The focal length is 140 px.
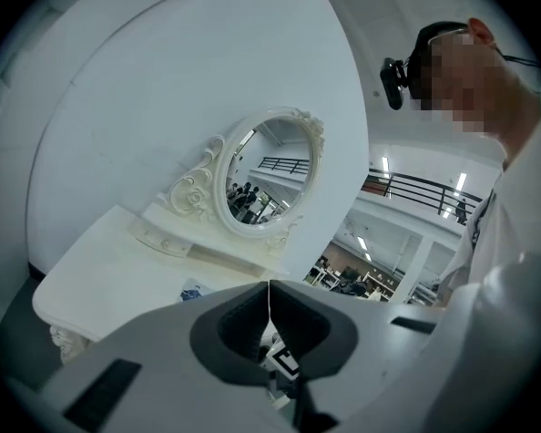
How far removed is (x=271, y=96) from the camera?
0.494m

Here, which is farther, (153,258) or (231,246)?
(231,246)

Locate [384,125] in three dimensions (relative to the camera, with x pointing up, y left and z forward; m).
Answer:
(2.630, -3.340, 2.862)

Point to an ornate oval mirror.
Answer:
[269,175]

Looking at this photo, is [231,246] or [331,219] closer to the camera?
[231,246]

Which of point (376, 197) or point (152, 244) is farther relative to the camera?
point (376, 197)

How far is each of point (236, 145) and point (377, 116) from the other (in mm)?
4793

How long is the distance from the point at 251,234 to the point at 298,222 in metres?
0.309

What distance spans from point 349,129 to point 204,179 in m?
1.022

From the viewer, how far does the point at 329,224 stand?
1.070 meters

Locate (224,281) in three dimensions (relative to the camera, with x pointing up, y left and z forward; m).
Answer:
(-0.241, 0.170, 0.470)

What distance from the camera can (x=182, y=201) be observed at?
445 mm

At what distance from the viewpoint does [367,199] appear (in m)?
2.653

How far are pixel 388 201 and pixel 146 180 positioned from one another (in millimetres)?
3490

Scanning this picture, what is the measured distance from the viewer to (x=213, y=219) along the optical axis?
0.543m

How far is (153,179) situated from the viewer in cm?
40.3

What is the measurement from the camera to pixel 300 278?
1.139 m

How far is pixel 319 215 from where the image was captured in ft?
3.071
